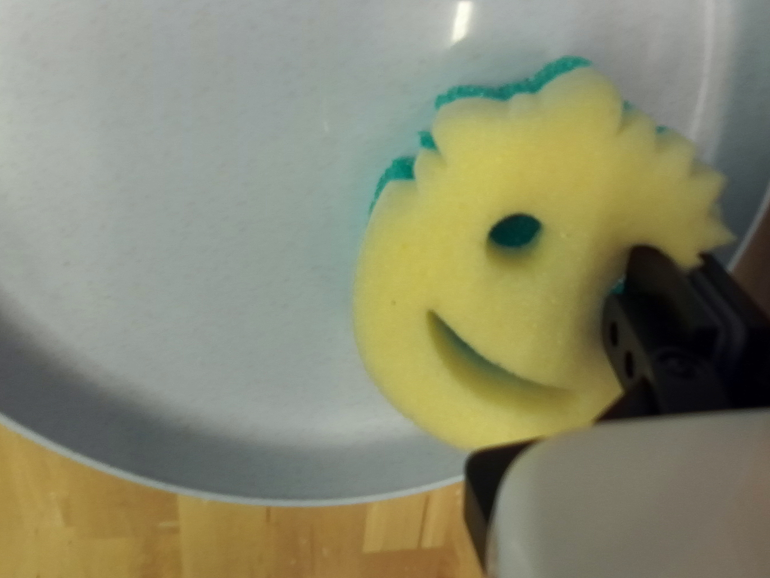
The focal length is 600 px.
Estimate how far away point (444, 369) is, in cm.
15.9
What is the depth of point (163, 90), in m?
0.151
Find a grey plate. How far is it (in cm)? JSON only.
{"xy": [144, 211], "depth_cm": 16.4}
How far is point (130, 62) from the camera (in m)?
0.147
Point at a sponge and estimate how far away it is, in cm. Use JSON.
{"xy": [439, 269], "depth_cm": 14.8}
